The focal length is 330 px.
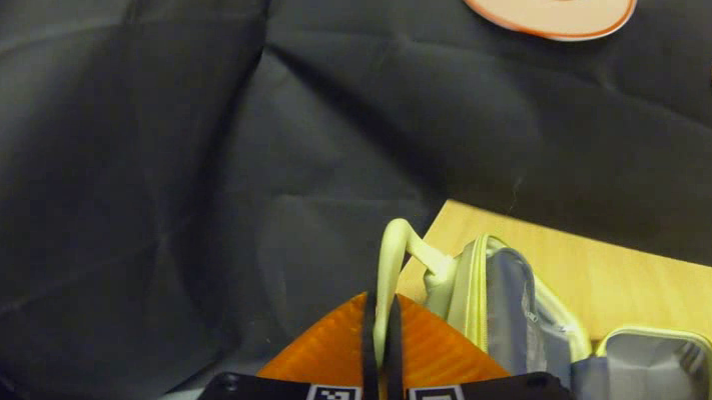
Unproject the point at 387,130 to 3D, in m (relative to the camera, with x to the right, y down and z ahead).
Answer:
(0.058, -0.149, 0.590)

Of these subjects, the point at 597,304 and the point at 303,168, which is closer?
the point at 597,304

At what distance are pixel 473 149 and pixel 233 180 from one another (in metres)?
0.458

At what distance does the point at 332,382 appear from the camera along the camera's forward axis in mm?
79

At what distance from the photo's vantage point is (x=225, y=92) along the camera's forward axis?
50.9cm

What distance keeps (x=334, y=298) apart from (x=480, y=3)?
0.761 m

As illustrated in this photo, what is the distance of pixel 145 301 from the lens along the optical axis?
0.493 m

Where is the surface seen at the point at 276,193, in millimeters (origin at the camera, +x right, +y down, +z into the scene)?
(-162, -13, 642)

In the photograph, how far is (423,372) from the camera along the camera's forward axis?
8.4 centimetres

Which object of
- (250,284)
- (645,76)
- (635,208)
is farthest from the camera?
(250,284)

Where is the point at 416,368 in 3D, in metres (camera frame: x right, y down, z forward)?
(0.017, 0.061, 0.087)

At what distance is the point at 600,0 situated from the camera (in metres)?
0.276

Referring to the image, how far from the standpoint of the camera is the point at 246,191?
2.019 feet

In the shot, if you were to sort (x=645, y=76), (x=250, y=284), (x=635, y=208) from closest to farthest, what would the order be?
1. (x=645, y=76)
2. (x=635, y=208)
3. (x=250, y=284)

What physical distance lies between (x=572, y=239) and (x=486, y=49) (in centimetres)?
45.1

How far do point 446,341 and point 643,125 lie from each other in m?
0.552

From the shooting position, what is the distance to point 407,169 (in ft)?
2.090

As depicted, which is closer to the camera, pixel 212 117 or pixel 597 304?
pixel 597 304

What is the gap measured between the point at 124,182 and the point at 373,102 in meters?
0.458

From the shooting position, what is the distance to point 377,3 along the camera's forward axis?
1.469ft

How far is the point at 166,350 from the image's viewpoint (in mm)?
555

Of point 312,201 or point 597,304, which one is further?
point 312,201

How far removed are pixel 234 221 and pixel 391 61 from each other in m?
0.463
